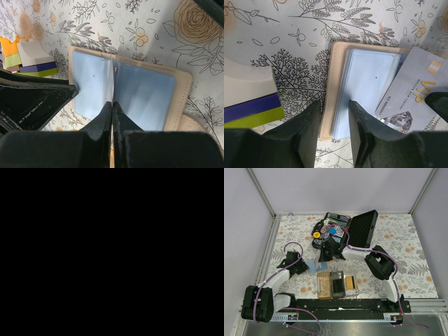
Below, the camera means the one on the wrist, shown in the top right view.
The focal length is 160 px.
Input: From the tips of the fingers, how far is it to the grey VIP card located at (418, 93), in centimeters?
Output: 8.8
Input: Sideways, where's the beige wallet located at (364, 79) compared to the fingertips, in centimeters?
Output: 2.8 to the right
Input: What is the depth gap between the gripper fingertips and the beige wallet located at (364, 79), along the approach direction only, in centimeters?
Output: 1.9
